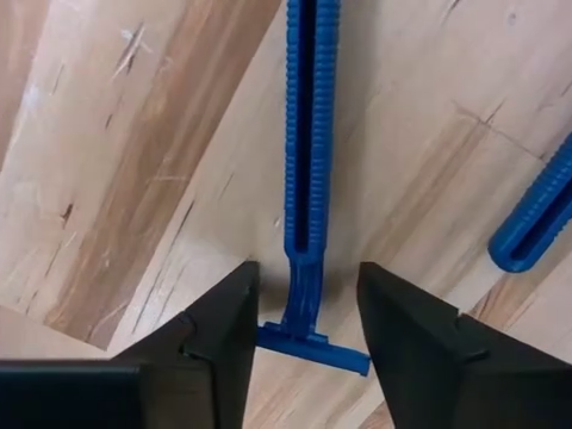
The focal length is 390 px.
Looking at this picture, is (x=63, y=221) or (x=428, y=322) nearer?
(x=428, y=322)

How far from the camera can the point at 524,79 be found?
0.266 ft

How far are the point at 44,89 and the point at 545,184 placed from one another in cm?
11.3

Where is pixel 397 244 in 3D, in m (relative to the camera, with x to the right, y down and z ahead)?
(0.028, 0.008, 0.097)

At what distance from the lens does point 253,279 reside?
0.092 m

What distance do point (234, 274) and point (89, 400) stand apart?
5.9 centimetres

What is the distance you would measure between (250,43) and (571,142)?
0.235 feet

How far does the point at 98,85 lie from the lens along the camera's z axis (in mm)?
82

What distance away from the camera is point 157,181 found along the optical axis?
0.091m

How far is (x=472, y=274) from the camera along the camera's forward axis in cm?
10.1

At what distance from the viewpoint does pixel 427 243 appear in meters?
0.097

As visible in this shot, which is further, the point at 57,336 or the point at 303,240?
the point at 57,336

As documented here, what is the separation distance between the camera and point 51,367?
1.33 inches

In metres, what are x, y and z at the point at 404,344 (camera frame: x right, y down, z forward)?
(0.023, 0.025, 0.075)

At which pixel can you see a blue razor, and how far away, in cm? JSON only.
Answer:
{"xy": [304, 179], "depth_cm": 8.7}

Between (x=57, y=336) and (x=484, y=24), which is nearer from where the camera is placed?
(x=484, y=24)

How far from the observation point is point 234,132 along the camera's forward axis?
86 millimetres

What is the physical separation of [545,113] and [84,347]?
136 mm
